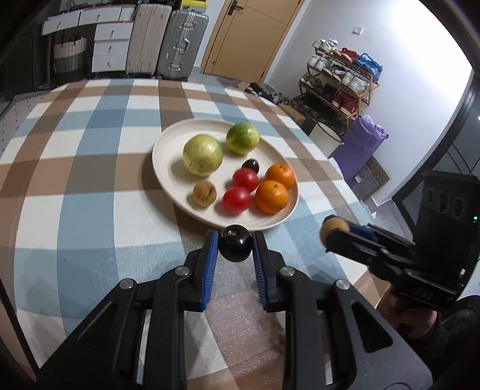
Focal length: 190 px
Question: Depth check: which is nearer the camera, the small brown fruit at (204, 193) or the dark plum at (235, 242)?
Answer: the dark plum

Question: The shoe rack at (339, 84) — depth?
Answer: 1.186m

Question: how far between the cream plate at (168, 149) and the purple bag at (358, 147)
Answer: 1.392m

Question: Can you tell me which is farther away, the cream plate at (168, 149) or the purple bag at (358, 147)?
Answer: the purple bag

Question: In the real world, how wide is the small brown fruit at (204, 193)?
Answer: 0.027m

